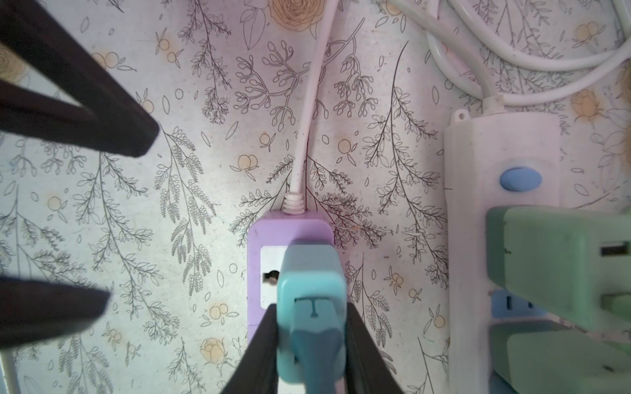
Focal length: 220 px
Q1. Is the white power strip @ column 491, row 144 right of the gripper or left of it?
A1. right

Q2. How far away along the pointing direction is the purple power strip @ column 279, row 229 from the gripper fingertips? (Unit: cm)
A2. 3.9

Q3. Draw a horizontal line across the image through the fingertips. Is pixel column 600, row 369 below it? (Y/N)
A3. Y

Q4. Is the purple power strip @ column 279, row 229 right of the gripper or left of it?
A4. left

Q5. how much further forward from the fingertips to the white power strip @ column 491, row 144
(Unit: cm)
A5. 6.2

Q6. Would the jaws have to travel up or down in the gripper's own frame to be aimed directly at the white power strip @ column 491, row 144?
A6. up

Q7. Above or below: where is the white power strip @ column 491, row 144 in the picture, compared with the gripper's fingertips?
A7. above

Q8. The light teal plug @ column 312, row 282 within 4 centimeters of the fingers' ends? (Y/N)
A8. Y

